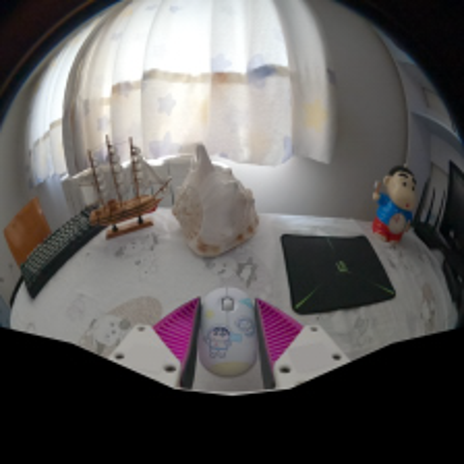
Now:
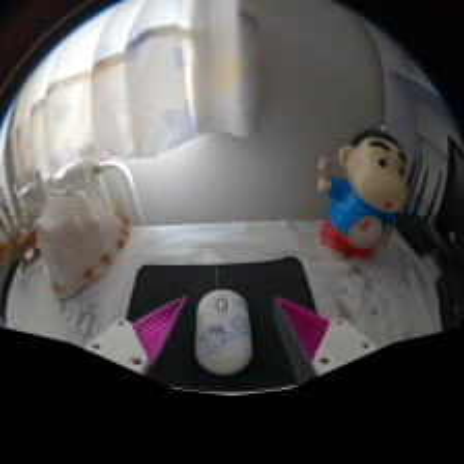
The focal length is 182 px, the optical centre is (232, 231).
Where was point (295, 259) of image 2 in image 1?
[364, 238]
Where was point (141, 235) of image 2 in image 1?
[268, 218]
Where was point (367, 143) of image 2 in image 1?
[397, 174]
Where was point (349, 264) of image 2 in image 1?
[389, 243]
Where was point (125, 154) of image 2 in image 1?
[239, 159]
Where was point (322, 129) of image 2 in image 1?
[367, 161]
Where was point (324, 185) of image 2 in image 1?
[376, 196]
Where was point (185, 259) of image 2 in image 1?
[308, 232]
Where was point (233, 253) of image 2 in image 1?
[333, 232]
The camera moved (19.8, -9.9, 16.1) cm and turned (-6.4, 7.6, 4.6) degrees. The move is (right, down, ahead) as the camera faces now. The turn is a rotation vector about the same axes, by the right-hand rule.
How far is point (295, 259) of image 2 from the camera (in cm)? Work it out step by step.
In image 1: (364, 238)
Lens distortion: too large to triangulate
Depth by eye: about 26.8 cm
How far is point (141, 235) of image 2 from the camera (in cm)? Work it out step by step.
In image 1: (268, 218)
Lens distortion: too large to triangulate
Depth by eye: about 30.6 cm
